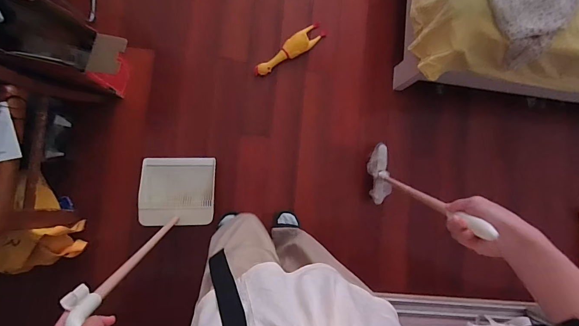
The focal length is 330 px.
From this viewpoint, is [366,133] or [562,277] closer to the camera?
[562,277]

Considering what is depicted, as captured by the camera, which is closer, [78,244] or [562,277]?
[562,277]

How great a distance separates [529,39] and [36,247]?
163.5 centimetres

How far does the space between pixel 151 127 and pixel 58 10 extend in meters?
0.478

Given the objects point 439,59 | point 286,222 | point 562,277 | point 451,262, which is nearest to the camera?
point 562,277

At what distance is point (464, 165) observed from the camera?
146.3 cm

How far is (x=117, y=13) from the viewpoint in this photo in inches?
51.79

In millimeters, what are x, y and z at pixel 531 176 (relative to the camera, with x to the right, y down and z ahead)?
(1055, 57, 1430)

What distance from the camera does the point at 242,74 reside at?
132.6 centimetres

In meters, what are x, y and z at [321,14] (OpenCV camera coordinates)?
(0.136, -0.640, 1.410)

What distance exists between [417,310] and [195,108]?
3.826 feet

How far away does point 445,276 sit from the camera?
1.394 metres

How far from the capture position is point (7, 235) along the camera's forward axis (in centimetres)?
97.2

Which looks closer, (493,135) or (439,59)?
(439,59)

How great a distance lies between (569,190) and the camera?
4.836 ft

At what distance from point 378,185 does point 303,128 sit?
38.0cm

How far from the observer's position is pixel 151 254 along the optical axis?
1.268 m

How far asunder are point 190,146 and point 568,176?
5.454 feet

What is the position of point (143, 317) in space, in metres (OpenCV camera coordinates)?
(-0.548, 0.577, 1.225)

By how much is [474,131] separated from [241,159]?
3.341 feet

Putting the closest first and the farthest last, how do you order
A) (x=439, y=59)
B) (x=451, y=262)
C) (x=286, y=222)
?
1. (x=439, y=59)
2. (x=286, y=222)
3. (x=451, y=262)

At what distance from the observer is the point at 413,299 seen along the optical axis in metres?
1.243

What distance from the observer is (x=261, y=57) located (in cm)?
134.8
